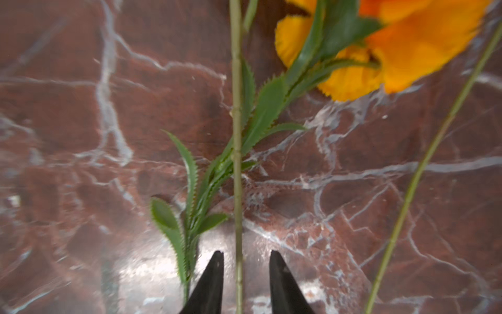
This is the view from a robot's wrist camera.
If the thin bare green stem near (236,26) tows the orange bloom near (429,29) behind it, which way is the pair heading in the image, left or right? left
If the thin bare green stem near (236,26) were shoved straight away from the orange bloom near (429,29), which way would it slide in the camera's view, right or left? left
